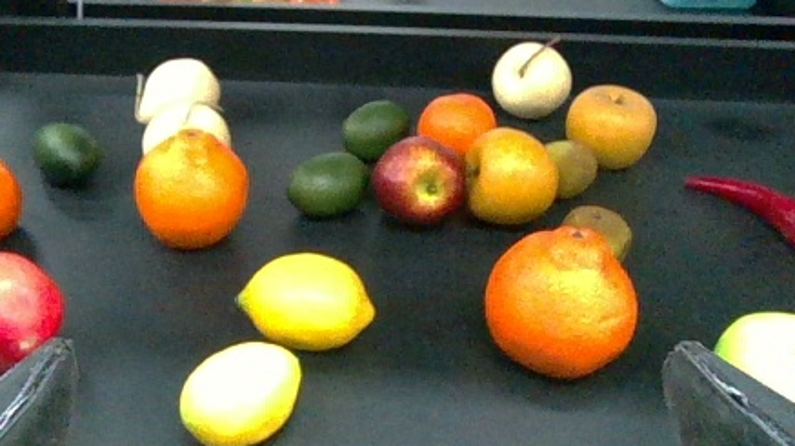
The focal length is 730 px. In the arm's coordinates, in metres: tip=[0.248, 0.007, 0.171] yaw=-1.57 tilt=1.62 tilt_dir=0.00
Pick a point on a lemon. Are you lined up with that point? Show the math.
Lemon: at (306, 301)
Going straight down, the gripper lands: below the image
Error right in the image ~ -0.014 m
Error up in the image ~ 0.343 m
Image right, in the arm's axes = (cos(yaw), sin(yaw)) = (cos(-1.57), sin(-1.57)) = (0.001, -1.000)
Image up, in the arm's axes = (-sin(yaw), cos(yaw)) = (1.000, 0.001)
Move = error right * image right + error up * image up = -0.014 * (0.001, -1.000) + 0.343 * (1.000, 0.001) = (0.343, 0.014) m
Goal = tip + move = (0.248, 0.007) + (0.343, 0.014) = (0.591, 0.021) m
Length of the move = sqrt(0.343**2 + 0.014**2) = 0.343 m
Lined up (within 0.02 m)? 0.343 >= 0.02, so no
